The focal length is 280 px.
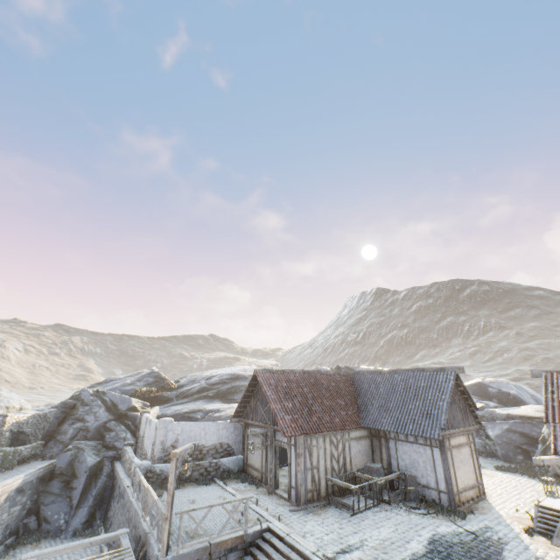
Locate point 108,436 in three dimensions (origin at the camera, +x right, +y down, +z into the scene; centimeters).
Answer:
(-1287, 1169, 2095)

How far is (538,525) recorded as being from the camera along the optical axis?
10695mm

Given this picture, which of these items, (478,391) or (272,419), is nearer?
(272,419)

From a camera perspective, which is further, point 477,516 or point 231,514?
point 477,516

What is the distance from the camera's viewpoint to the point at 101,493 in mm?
18375

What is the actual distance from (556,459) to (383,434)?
742cm

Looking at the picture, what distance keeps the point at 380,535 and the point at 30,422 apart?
2546cm

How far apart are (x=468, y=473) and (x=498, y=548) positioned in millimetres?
4217

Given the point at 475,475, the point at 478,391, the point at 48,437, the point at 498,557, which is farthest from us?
the point at 478,391

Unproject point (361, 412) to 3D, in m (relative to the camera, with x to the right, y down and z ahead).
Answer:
(4.87, 7.89, 16.66)

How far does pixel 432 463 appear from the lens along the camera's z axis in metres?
13.3

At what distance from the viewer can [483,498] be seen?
44.5 feet

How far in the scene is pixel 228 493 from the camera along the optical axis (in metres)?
14.2

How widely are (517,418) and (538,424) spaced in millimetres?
1377

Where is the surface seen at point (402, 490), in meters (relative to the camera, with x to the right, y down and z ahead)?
(6.02, 10.31, 13.72)

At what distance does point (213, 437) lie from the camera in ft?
56.8

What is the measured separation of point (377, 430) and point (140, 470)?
1313cm

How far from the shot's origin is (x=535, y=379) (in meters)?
47.2

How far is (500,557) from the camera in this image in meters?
9.10

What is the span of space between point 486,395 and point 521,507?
21663 millimetres

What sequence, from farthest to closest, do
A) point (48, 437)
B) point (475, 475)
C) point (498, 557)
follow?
point (48, 437), point (475, 475), point (498, 557)

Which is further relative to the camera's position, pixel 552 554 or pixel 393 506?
pixel 393 506

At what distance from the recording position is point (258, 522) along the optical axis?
1130cm
